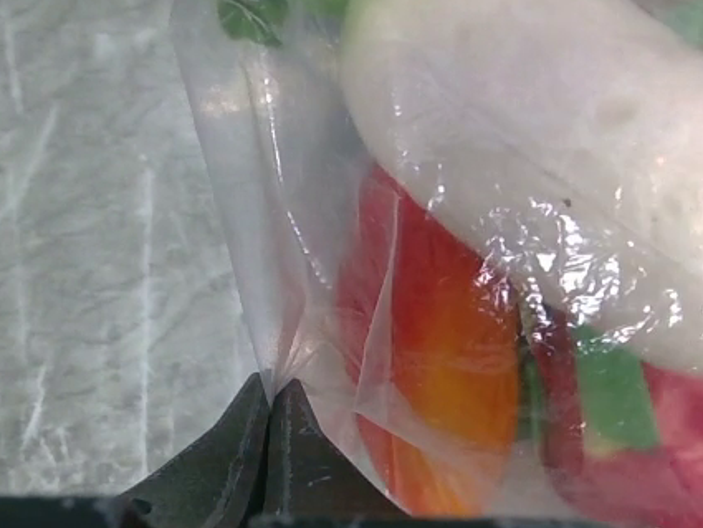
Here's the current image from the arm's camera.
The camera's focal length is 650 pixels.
the depth at the spot at pixel (604, 391) in centimetres?
Around 15.4 cm.
How much more depth does the spot at pixel (267, 43) have than the spot at pixel (559, 255) in centimetres?
Around 7.1 cm.
Quick check: how far is the spot at pixel (101, 408) from the spot at pixel (594, 222) in centimetres?
Around 20.2 cm.
In this picture, how far from the camera is the spot at pixel (594, 222) in centimetres?
Around 14.3 cm.
Which is nearer to us in this shot, the spot at pixel (101, 408) or the spot at pixel (482, 331)?
The spot at pixel (482, 331).
Does the gap between the lens and the spot at pixel (614, 364) exceed 7.2 cm?
Yes.
Compute the norm of the vector from the spot at pixel (267, 43) to the spot at pixel (614, 364). (Unit: centimetres)
Around 14.6 cm.
